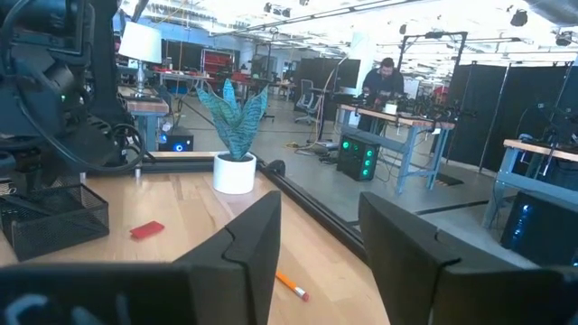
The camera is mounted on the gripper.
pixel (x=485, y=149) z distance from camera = 4.37 m
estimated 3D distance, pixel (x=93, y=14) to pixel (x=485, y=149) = 5.12 m
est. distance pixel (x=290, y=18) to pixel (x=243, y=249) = 5.41 m
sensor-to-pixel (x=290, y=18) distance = 4.90 m
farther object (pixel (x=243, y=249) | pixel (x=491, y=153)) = pixel (x=491, y=153)
